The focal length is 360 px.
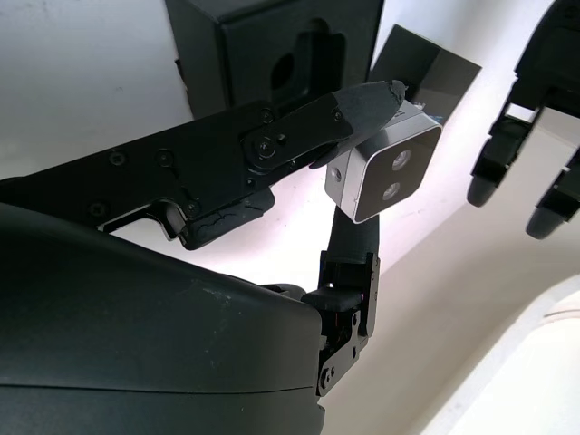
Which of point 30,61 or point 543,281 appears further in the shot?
point 543,281

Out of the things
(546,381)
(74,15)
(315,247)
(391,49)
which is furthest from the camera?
(546,381)

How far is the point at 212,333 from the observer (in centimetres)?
6.8

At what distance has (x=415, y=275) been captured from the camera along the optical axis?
0.896 metres

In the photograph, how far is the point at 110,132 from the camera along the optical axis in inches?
6.18

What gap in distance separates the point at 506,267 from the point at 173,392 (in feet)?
3.509

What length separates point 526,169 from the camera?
0.989m

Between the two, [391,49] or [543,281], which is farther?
[543,281]

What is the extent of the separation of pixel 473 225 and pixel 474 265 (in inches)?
4.17

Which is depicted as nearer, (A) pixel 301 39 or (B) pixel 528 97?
(A) pixel 301 39

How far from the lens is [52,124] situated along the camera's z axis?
14.0 cm

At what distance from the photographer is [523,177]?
0.987 metres

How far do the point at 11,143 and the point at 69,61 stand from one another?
3.9cm

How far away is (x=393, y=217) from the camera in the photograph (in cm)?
55.6

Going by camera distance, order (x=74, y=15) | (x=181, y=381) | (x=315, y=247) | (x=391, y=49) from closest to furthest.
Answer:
(x=181, y=381) → (x=74, y=15) → (x=391, y=49) → (x=315, y=247)

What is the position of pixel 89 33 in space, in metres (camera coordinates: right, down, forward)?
(-0.075, -0.067, 0.127)

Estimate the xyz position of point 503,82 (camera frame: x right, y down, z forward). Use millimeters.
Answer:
(273, -180, 469)

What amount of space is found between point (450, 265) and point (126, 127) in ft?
3.003

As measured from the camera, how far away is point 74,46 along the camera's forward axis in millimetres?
127

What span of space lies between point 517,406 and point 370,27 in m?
0.904

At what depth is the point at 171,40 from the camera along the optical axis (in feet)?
0.483

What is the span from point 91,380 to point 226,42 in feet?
0.346

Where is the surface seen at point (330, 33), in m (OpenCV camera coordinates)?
(0.014, -0.077, 0.148)
